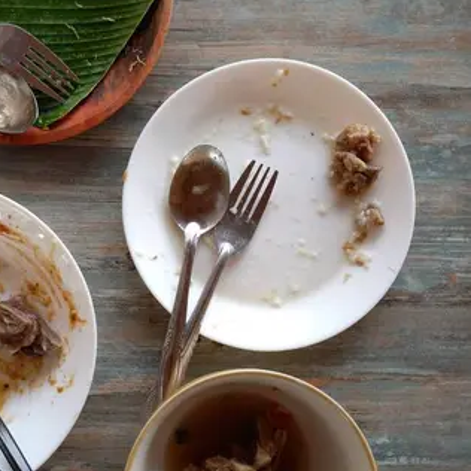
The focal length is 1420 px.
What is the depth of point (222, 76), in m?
0.929
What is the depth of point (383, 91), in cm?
96.3
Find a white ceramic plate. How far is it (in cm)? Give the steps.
Position in the image: (298, 209)
Opposite edges: (218, 69), (325, 337)
Span in the image = sqrt((325 - 218)**2 + (337 - 69)**2) = 289 px
Real span ~ 19.1 cm
Distance = focal length * real span / span in the image = 1420 * 19.1 / 289 = 93.8 cm
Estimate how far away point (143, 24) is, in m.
0.936
